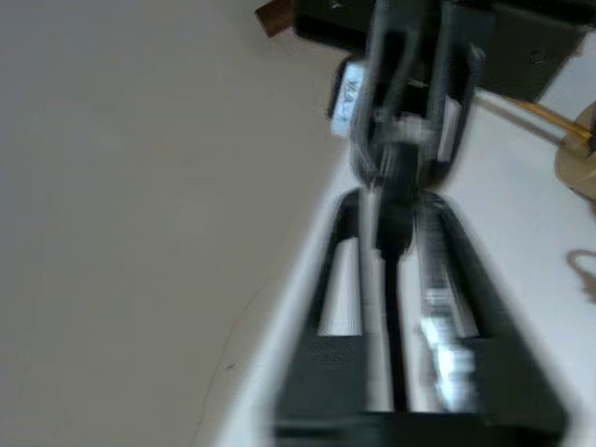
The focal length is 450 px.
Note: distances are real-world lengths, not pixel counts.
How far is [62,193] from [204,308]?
138 millimetres

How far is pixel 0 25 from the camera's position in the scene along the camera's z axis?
39.6cm

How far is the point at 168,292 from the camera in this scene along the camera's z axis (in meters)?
0.358

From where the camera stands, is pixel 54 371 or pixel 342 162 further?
pixel 342 162

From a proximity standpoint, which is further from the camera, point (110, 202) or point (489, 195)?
point (489, 195)

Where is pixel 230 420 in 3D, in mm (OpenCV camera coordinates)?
(-49, 146, 338)

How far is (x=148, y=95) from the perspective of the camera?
405 mm

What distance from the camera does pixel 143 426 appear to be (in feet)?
1.074

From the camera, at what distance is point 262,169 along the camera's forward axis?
0.408 meters

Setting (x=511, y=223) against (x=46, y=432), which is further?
(x=511, y=223)

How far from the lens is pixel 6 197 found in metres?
0.352

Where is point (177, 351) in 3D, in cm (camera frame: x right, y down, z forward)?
(-8.8, 9.6, 34.7)

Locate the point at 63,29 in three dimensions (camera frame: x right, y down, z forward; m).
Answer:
(-0.200, -0.167, 0.408)

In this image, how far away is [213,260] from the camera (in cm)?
37.3

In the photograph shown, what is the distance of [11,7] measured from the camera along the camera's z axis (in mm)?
404

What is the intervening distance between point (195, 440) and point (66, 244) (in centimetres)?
17.1

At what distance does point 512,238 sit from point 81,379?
0.423m

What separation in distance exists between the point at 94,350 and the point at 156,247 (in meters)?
0.085

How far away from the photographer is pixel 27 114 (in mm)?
376

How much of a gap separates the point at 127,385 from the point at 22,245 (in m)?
0.125

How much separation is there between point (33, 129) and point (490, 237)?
1.421ft
